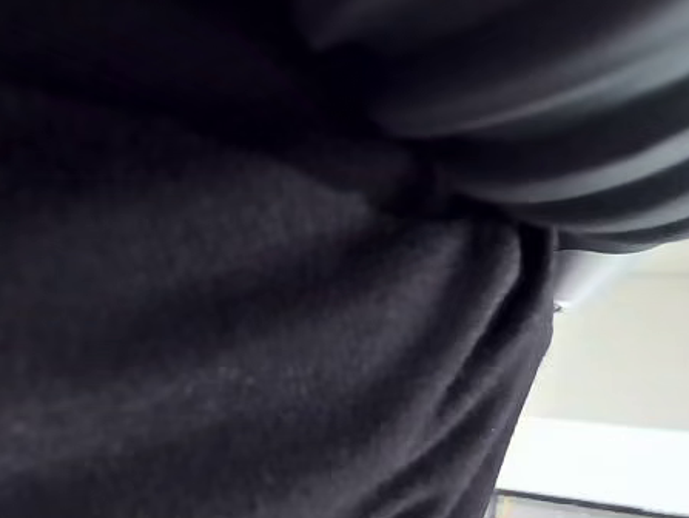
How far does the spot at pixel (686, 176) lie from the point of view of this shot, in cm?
7.0
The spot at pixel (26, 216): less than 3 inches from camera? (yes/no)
yes
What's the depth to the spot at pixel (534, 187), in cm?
7.0
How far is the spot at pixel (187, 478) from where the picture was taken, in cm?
5.7
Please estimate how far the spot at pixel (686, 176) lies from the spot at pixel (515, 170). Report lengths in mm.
26
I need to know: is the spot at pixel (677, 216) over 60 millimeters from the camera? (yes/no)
yes
